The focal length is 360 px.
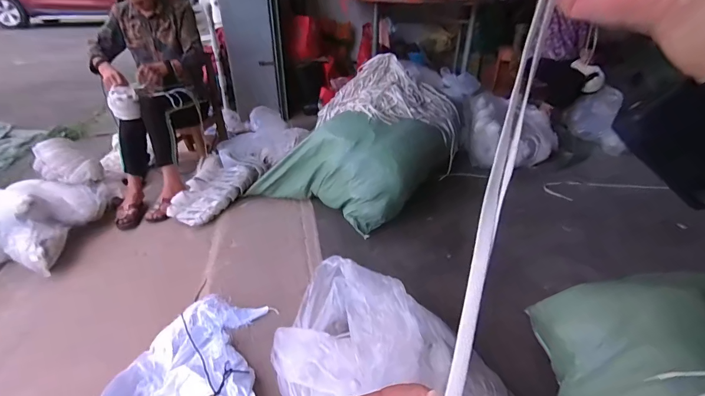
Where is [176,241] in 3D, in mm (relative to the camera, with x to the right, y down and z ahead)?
(-855, 211, 1728)

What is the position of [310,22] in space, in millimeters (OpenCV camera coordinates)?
(-307, -1297, 2629)

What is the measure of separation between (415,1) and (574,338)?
2.206m

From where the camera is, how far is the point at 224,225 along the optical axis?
4.888ft

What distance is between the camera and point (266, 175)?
1.670 meters

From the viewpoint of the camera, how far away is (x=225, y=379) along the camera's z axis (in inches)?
32.79

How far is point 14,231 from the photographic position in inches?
51.48

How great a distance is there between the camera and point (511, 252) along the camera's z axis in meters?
1.307

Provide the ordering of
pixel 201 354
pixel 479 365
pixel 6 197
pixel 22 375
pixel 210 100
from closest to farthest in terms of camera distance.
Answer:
1. pixel 479 365
2. pixel 201 354
3. pixel 22 375
4. pixel 6 197
5. pixel 210 100

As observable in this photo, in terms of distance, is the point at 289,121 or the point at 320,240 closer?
the point at 320,240

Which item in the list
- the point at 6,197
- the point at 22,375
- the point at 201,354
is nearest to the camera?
the point at 201,354

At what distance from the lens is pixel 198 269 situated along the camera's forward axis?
1.747 m

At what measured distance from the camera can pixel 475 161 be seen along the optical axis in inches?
77.21

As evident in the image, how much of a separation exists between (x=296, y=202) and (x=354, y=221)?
1.257 ft

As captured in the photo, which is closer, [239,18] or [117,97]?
[117,97]

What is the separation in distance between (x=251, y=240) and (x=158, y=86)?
96.1cm

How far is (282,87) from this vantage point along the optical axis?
2.487 metres

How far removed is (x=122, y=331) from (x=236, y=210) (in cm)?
62.9

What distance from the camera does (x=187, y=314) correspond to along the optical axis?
42.12 inches

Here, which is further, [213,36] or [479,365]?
[213,36]

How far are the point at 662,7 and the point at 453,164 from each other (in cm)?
171.3

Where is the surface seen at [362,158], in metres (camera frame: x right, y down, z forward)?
(0.037, -0.152, 1.356)

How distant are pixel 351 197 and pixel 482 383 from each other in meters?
0.810
